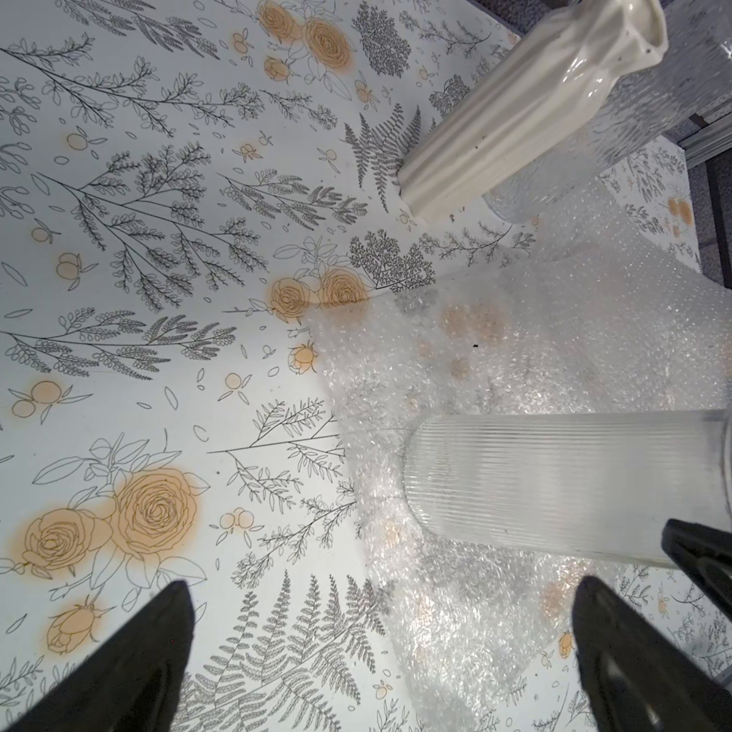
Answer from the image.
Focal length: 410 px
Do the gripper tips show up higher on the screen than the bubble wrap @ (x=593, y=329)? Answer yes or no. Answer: No.
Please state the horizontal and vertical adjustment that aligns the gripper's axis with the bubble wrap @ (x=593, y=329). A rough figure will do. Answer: Right 24 centimeters / down 9 centimeters.
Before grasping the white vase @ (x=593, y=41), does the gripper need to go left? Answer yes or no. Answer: No.
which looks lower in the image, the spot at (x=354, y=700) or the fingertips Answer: The spot at (x=354, y=700).
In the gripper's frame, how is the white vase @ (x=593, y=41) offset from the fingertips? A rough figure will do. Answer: Right 11 centimeters / up 13 centimeters / forward 20 centimeters.
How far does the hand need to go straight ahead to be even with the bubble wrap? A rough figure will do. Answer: 36 centimeters.
